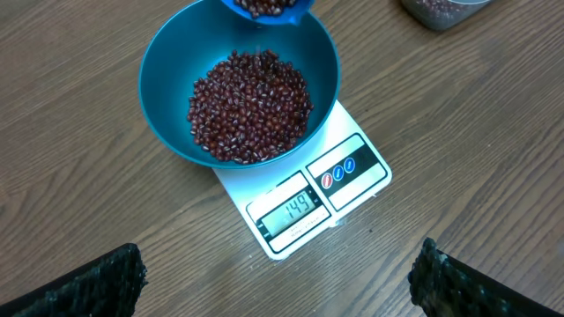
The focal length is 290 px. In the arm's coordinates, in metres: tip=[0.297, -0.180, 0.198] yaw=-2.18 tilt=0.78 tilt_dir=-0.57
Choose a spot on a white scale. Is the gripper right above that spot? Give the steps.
White scale: pixel (294, 194)
Going straight down, the gripper lands at: (288, 256)
Offset right in the image: about 0.007 m
Offset up in the image: about 0.060 m
Image right, in the arm's axes = (cos(yaw), sin(yaw)) = (cos(-2.18), sin(-2.18)) = (-0.572, -0.820)
Image up, in the arm's axes = (-sin(yaw), cos(yaw)) = (0.820, -0.572)
Move = offset right * image right + offset up * image up = 0.007 * (-0.572, -0.820) + 0.060 * (0.820, -0.572) = (0.045, -0.040) m
Goal = tip + move = (0.297, -0.180) + (0.045, -0.040) = (0.342, -0.220) m
Length of the move = sqrt(0.045^2 + (-0.040)^2) = 0.060 m
Lined up (within 0.02 m)? 0.060 >= 0.02, so no
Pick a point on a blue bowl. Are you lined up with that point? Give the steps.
Blue bowl: pixel (206, 31)
Going straight down, the gripper lands at: (288, 256)
Offset right in the image: about -0.081 m
Offset up in the image: about 0.211 m
Image right, in the arm's axes = (cos(yaw), sin(yaw)) = (cos(-2.18), sin(-2.18)) = (-0.572, -0.820)
Image up, in the arm's axes = (-sin(yaw), cos(yaw)) = (0.820, -0.572)
Move = offset right * image right + offset up * image up = -0.081 * (-0.572, -0.820) + 0.211 * (0.820, -0.572) = (0.219, -0.054) m
Goal = tip + move = (0.297, -0.180) + (0.219, -0.054) = (0.516, -0.234) m
Length of the move = sqrt(0.219^2 + (-0.054)^2) = 0.226 m
Lined up (within 0.02 m)? 0.226 >= 0.02, so no
